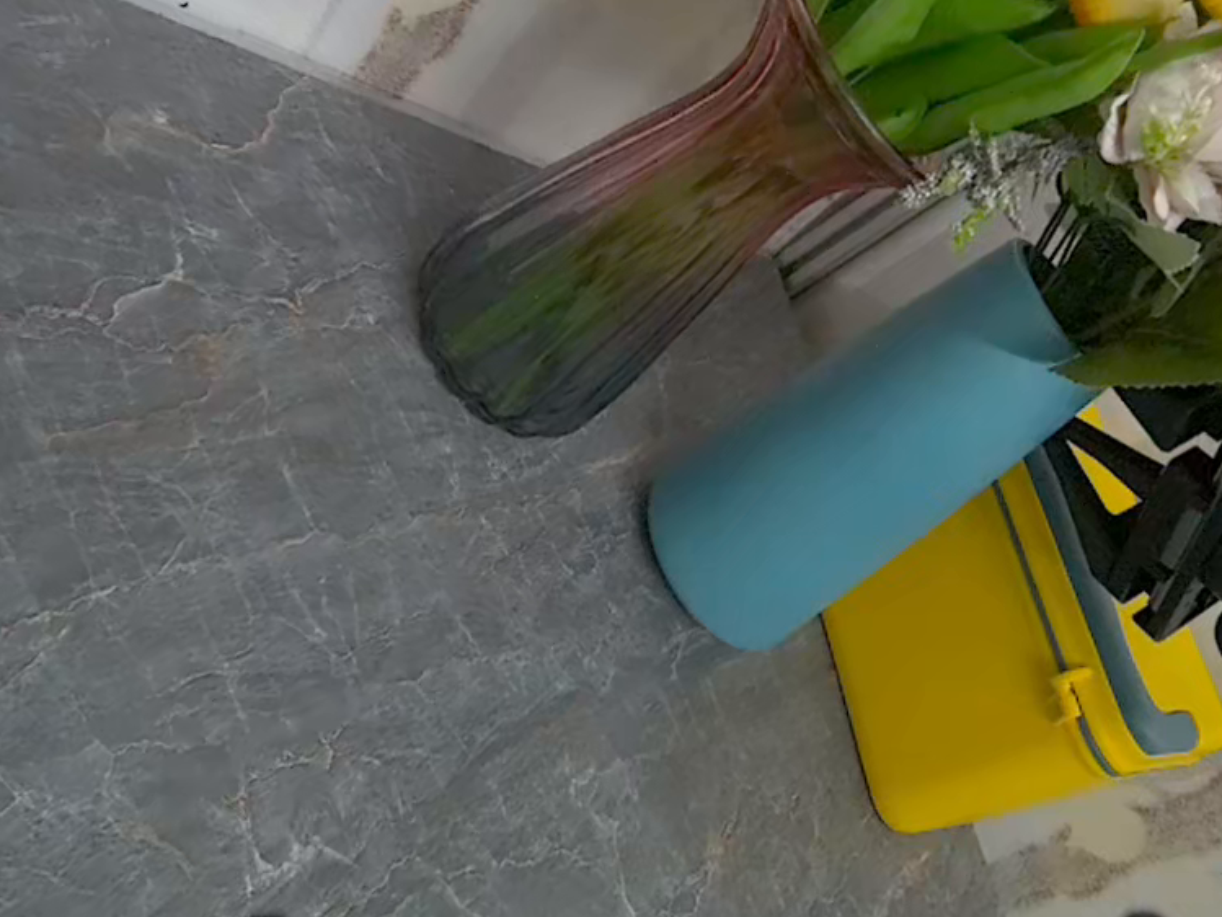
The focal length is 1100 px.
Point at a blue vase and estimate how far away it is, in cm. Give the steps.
Location: (898, 429)
Endpoints: (673, 591), (1054, 322)
Apparent size = √((1054 - 673)² + (591 - 322)²) = 466 px
True size ≈ 20.5 cm
Depth = focal length × true size / apparent size = 1100 × 20.5 / 466 = 48.4 cm
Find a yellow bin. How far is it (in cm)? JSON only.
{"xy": [1007, 681], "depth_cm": 53.9}
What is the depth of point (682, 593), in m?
0.508
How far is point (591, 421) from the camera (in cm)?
53.6
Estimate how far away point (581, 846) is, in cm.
41.2
